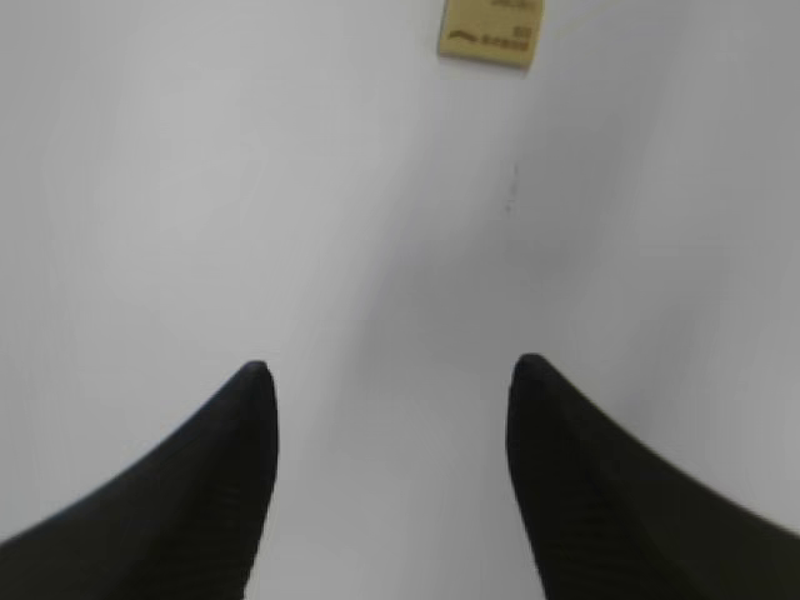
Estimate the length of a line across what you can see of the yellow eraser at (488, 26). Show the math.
Physical size ≈ 3.3 cm
Endpoints: (443, 19), (537, 35)
Apparent size = √((537 − 443)² + (35 − 19)²) = 95 px
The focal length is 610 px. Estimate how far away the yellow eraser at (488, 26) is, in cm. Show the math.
Depth = focal length × physical size / apparent size = 610 × 3.3 / 95 = 21.2 cm
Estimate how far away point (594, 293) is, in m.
0.238
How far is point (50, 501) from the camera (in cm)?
24.2
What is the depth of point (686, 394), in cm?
25.1
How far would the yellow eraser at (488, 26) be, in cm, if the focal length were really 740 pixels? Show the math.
Depth = focal length × physical size / apparent size = 740 × 3.3 / 95 = 25.7 cm
